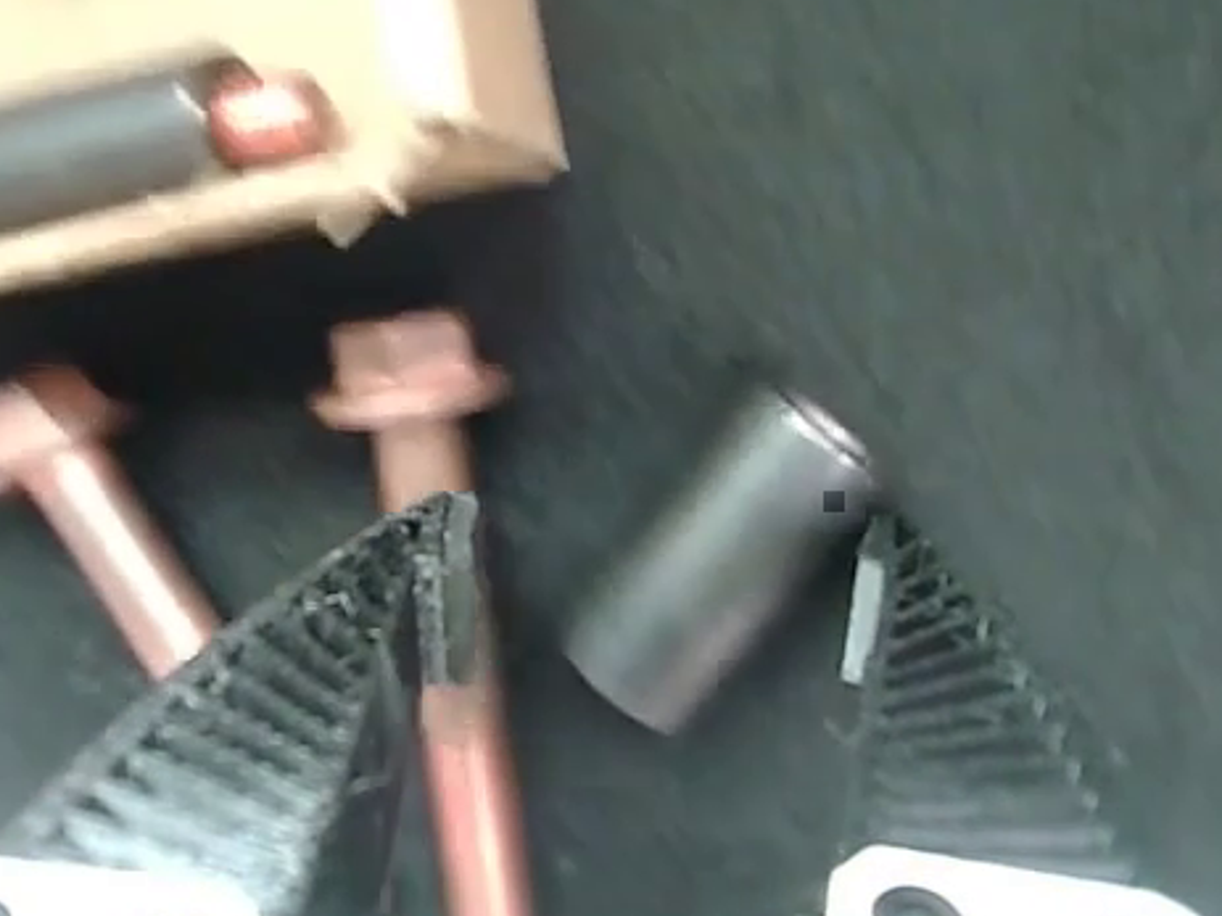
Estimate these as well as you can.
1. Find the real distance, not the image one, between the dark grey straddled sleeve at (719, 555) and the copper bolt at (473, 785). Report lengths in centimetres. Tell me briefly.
roughly 3.7 cm
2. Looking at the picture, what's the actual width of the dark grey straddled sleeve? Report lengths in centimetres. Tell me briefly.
Just about 1.6 cm.
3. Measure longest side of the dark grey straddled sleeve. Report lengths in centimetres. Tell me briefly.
About 3.8 cm, I think.
